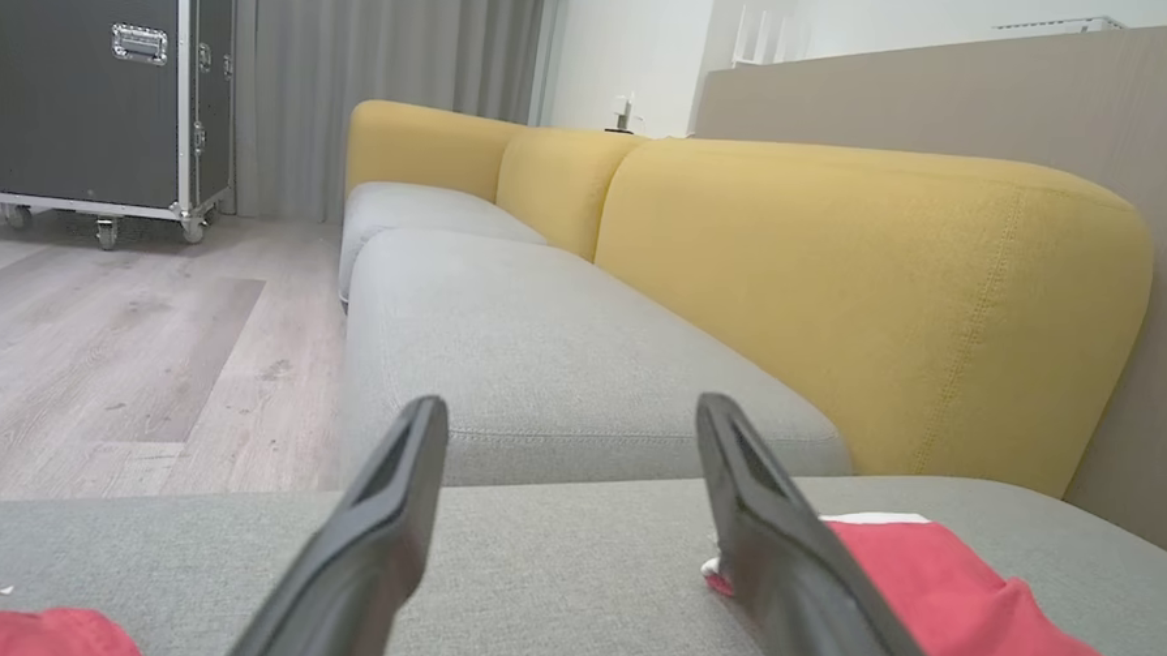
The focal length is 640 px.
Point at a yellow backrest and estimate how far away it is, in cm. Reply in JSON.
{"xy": [923, 282], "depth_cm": 74.5}
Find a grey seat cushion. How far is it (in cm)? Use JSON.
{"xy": [494, 325], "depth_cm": 80.9}
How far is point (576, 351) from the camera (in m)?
0.77
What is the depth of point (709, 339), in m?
1.02
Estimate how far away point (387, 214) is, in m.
1.79
